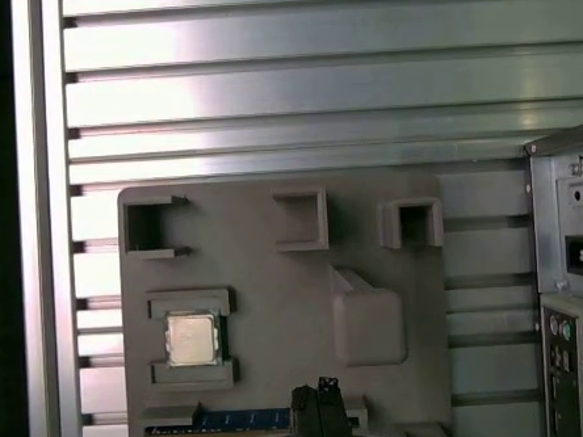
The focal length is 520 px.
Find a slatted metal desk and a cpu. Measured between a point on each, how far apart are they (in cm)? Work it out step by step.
Slatted metal desk: pixel (300, 66), depth: about 36.4 cm
Cpu: pixel (191, 340), depth: about 33.9 cm
Gap in the image plane: about 19.9 cm
Depth gap = 36.4 - 33.9 = 2.5 cm
Total distance = sqrt(gap in the image plane^2 + depth gap^2) = sqrt(19.9^2 + 2.5^2) = 20.1 cm
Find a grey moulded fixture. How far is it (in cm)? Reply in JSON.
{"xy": [300, 316], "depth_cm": 35.1}
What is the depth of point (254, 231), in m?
0.35
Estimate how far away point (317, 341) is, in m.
0.35
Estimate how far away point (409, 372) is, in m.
0.35
